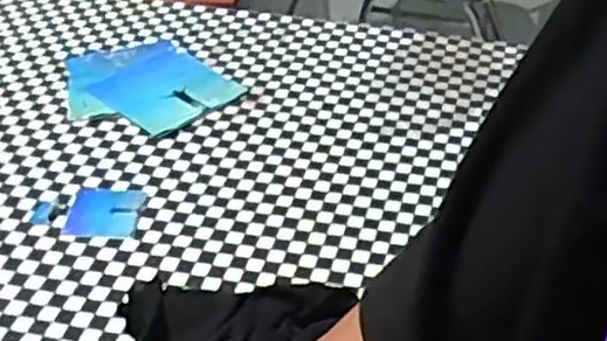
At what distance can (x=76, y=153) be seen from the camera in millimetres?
792

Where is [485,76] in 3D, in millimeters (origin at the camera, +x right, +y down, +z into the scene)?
(207, -107, 923)

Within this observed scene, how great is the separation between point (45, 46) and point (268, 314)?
0.521m

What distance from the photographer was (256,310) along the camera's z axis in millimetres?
588

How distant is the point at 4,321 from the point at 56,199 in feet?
0.477

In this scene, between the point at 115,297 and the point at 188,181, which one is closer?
the point at 115,297

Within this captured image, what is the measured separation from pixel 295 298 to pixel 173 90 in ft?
1.153

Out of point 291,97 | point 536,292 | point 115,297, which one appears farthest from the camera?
point 291,97

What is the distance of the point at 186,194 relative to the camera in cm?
74.2

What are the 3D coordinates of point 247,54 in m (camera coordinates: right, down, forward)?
(-0.065, -0.136, 0.958)

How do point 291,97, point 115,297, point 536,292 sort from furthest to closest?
point 291,97 > point 115,297 > point 536,292

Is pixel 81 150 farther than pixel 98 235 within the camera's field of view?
Yes

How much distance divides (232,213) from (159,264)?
8.5 centimetres

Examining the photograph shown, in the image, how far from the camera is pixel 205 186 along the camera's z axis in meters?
0.755

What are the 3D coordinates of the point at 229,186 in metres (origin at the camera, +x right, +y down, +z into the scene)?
(-0.068, 0.015, 0.754)

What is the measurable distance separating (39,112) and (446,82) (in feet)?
1.435

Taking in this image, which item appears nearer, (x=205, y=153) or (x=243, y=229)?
(x=243, y=229)

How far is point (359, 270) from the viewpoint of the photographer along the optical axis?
66.3 cm

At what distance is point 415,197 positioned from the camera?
2.420ft

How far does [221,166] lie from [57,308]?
0.213m

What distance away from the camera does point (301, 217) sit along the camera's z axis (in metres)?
0.715

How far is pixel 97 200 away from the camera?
73.6 cm

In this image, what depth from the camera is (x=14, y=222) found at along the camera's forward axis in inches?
27.86
